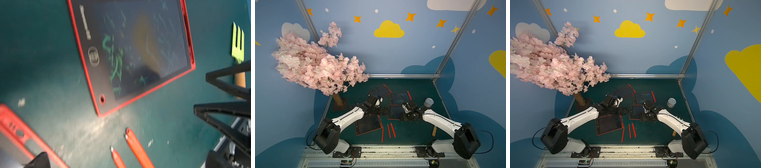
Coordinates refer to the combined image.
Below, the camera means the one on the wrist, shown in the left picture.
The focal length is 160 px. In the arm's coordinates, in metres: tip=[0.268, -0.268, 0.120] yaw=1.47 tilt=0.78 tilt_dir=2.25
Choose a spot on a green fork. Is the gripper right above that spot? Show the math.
Green fork: pixel (236, 43)
Going straight down, the gripper lands at: (74, 116)
Offset right in the picture ≈ 0.420 m
Offset up in the picture ≈ 0.117 m
Picture right, in the arm's axes = (cos(yaw), sin(yaw)) = (cos(1.47), sin(1.47)) = (0.101, 0.995)
Picture up, in the arm's axes = (-sin(yaw), cos(yaw)) = (-0.995, 0.101)
Move = offset right * picture right + offset up * picture up = 0.420 * (0.101, 0.995) + 0.117 * (-0.995, 0.101) = (-0.074, 0.430) m
Target = tip + move = (0.268, -0.268) + (-0.074, 0.430) = (0.194, 0.162) m
Distance to move = sqrt((-0.074)^2 + 0.430^2) = 0.436 m
Lined up (within 0.02 m)? 0.436 >= 0.02, so no
